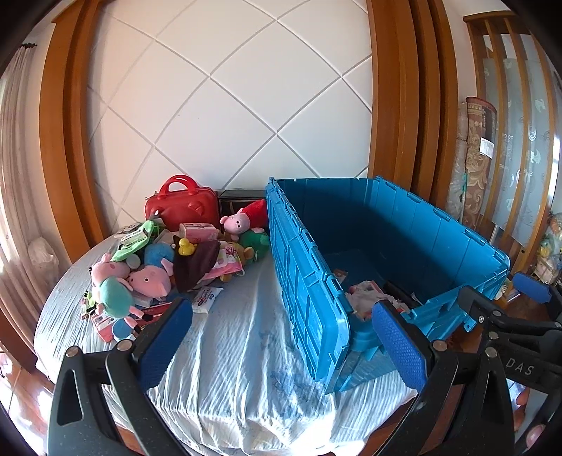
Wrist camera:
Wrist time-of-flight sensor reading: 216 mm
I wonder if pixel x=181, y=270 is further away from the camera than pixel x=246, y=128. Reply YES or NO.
NO.

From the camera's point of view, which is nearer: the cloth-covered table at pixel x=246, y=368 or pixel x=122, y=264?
The cloth-covered table at pixel x=246, y=368.

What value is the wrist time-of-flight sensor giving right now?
The wrist time-of-flight sensor reads 216 mm.

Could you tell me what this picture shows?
A blue bin stands on a surface covered in shiny silvery sheeting, next to a pile of plush toys and other items with a red bag behind them, while black gripper parts show at the lower edges.

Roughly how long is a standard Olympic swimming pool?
An Olympic swimming pool is 50 metres long.

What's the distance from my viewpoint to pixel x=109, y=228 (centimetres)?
Approximately 100.0 centimetres.

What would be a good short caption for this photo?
Blue bin beside a pile of plush toys

